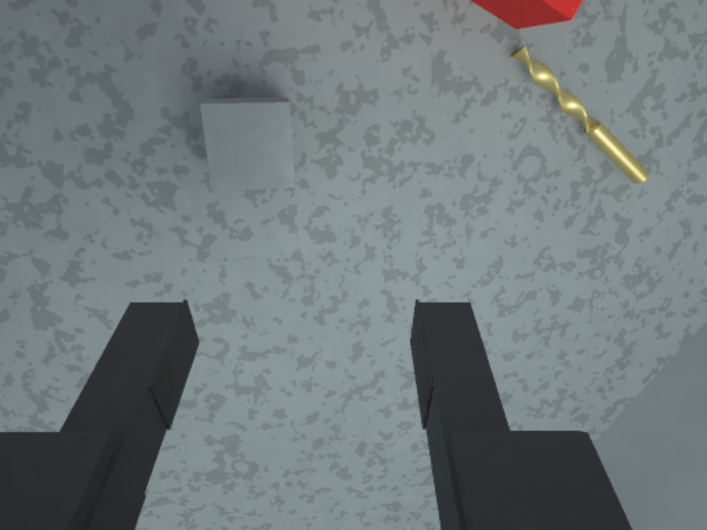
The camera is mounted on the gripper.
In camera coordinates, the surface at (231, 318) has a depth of 21.7cm.
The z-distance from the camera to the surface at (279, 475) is 26.1cm.
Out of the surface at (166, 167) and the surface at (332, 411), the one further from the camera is the surface at (332, 411).
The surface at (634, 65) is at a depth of 20.2cm.
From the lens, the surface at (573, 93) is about 20.3cm away.
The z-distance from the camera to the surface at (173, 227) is 19.5cm.
